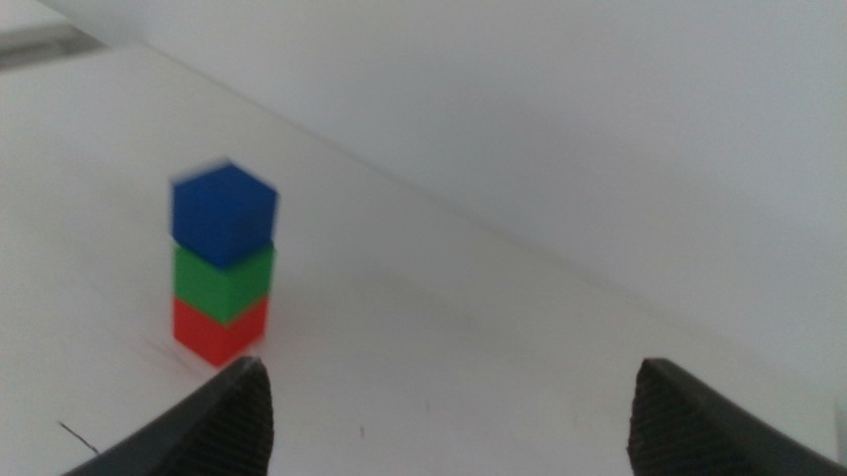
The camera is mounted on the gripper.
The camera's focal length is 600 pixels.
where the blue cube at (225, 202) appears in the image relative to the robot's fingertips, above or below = Above.
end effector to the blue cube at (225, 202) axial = 28 cm.
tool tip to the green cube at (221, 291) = 34 cm.
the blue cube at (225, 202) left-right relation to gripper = Left.
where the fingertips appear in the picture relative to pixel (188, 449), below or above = Above.
